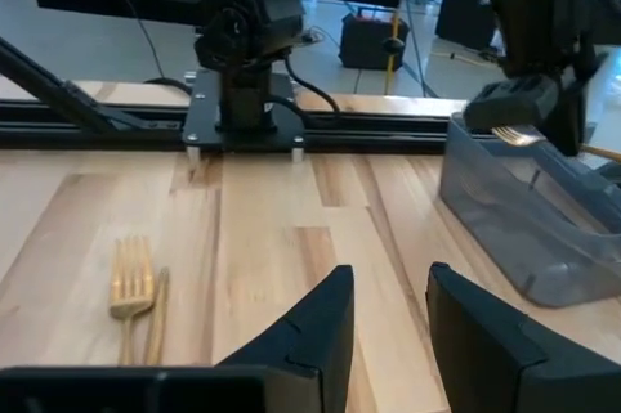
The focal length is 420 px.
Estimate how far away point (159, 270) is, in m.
0.30
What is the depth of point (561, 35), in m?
0.28
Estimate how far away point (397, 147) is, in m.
0.49
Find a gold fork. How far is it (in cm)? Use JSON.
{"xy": [133, 281], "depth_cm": 28.4}
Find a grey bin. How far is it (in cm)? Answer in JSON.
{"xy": [577, 243], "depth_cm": 29.3}
